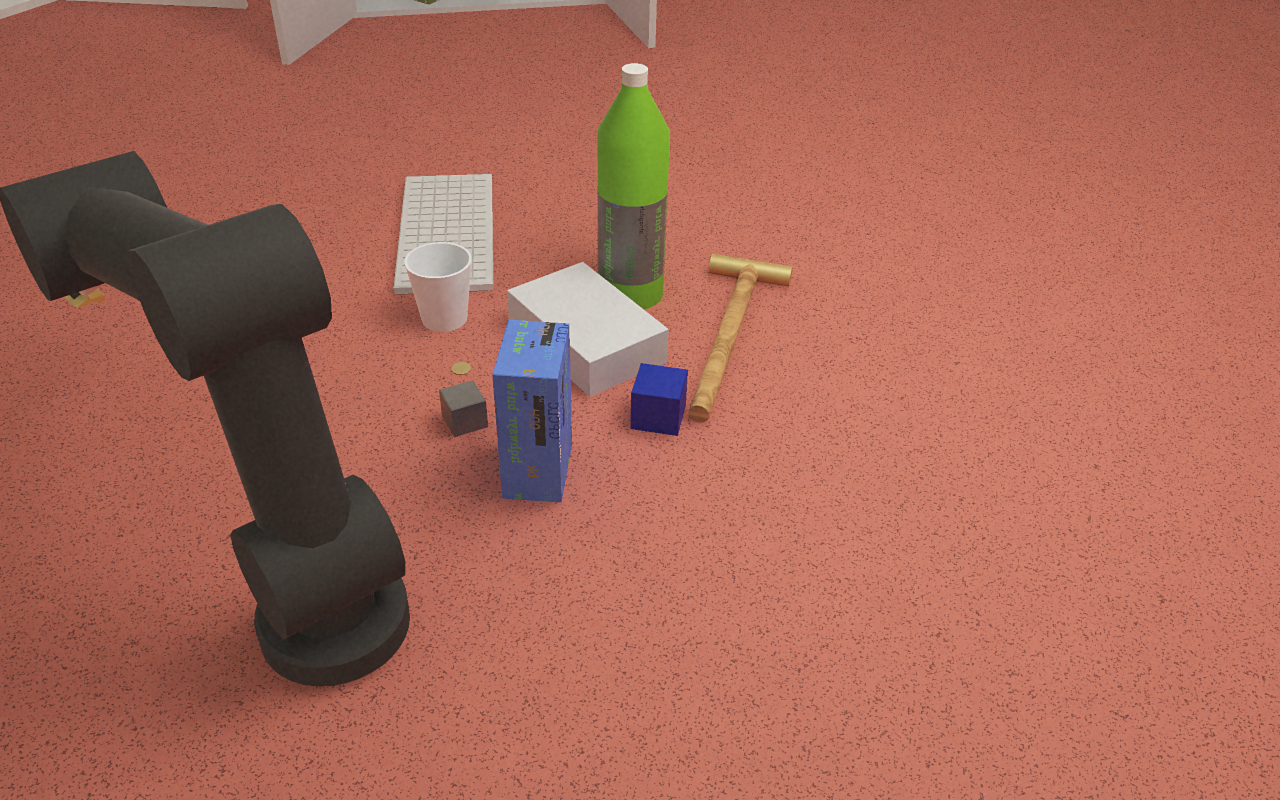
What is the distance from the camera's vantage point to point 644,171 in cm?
132.1

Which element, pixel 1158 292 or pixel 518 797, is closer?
pixel 518 797

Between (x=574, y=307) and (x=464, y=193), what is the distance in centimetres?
38.6

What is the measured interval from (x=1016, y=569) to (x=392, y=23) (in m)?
1.65

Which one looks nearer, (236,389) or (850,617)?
(236,389)

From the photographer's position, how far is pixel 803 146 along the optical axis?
181.9cm

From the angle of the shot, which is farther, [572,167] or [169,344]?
[572,167]

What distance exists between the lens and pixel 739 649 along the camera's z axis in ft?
3.38

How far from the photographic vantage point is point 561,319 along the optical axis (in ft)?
4.40

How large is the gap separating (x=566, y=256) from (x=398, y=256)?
0.23 meters

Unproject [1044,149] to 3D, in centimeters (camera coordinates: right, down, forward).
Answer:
(66.8, -41.4, 183.0)

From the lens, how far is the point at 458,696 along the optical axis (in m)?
0.98

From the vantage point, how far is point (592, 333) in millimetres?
1320

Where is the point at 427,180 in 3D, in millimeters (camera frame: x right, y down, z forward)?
(-320, -331, 1669)

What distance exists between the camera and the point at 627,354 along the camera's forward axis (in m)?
1.31

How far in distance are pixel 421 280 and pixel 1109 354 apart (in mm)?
863

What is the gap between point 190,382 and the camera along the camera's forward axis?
4.314ft
